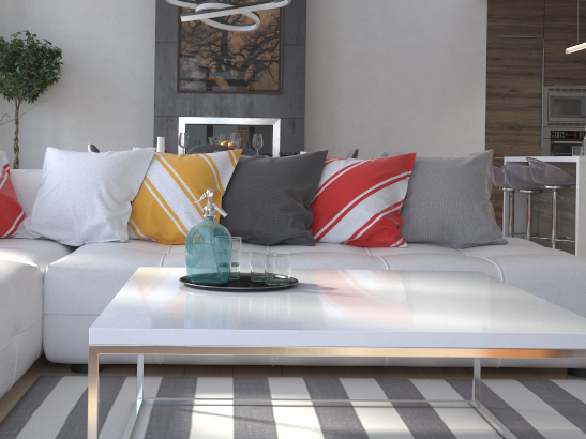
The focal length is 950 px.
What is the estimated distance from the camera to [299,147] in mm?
9449

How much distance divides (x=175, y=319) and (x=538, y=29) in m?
8.58

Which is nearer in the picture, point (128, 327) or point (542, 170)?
point (128, 327)

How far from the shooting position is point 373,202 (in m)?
4.05

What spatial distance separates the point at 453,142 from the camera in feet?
32.4

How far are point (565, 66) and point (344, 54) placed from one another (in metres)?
2.30

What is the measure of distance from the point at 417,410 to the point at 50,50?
7.06 m

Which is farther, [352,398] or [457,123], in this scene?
[457,123]

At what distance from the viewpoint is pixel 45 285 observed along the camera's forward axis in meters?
3.37

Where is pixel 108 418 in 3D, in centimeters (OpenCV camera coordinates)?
(-55, 59, 286)

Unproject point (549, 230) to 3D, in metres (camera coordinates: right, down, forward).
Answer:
(2.15, 0.09, 8.11)

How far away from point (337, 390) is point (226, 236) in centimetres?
92

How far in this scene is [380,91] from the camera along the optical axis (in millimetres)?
9791

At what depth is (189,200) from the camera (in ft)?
13.1

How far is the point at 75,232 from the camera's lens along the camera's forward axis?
3978 mm

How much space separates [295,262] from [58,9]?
6877 millimetres

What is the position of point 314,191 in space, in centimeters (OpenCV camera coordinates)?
(9, -12, 412)

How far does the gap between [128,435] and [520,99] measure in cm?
801

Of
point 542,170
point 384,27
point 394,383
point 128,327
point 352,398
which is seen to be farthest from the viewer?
point 384,27

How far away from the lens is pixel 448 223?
413cm

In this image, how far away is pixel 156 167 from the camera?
13.5 feet

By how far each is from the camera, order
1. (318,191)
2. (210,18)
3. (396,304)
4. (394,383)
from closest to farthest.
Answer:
(396,304) → (394,383) → (318,191) → (210,18)

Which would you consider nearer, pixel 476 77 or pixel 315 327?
pixel 315 327
